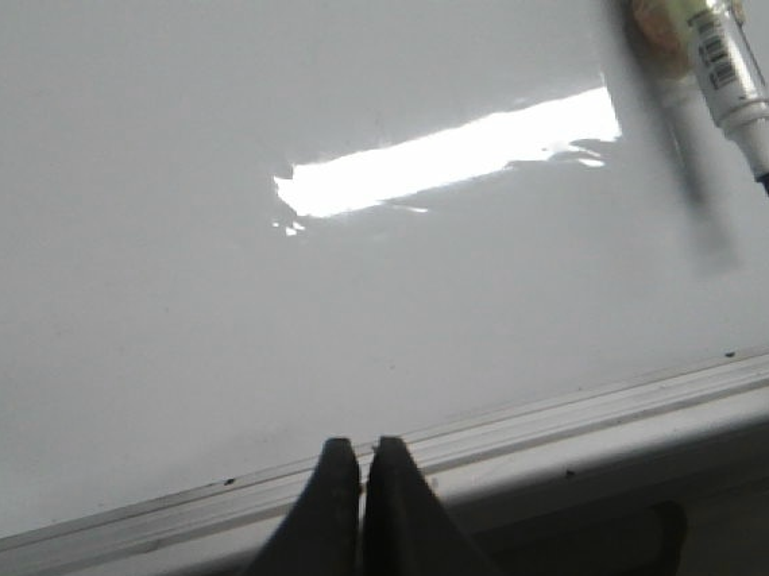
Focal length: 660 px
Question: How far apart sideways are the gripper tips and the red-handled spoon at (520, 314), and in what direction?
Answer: no red-handled spoon visible

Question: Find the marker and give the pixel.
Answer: (730, 81)

